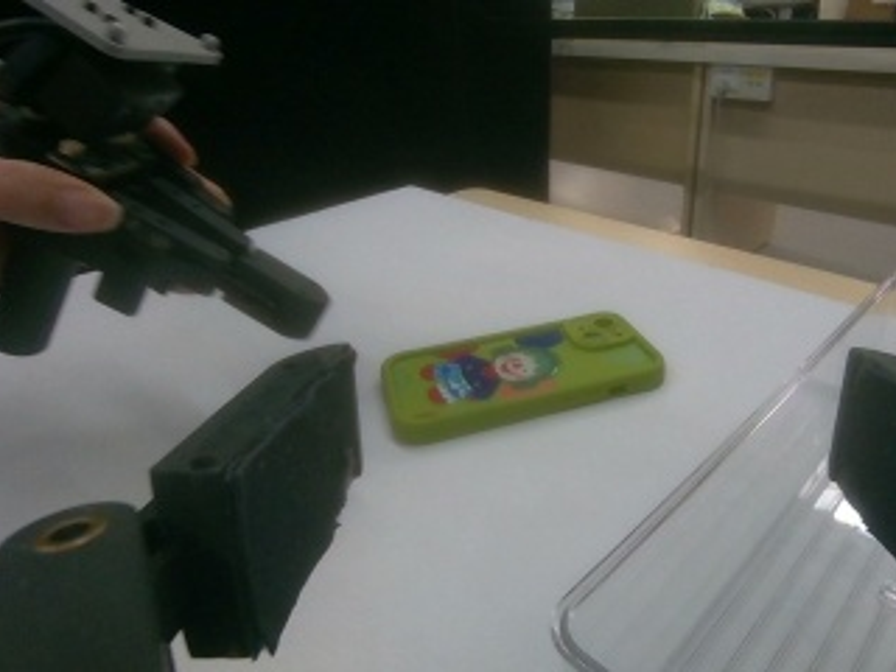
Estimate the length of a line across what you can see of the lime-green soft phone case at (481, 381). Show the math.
Real size ≈ 15.2 cm
Edge pixels: (386, 404), (647, 342)
Size in the image = sqrt((647 - 386)^2 + (404 - 342)^2) = 268 px
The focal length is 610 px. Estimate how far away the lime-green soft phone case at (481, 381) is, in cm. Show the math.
Depth = focal length * real size / size in the image = 610 * 15.2 / 268 = 34.6 cm
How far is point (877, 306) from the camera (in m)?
0.265
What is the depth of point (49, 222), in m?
0.212
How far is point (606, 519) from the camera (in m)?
0.256
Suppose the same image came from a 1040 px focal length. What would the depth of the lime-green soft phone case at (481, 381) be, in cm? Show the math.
Depth = focal length * real size / size in the image = 1040 * 15.2 / 268 = 59.0 cm
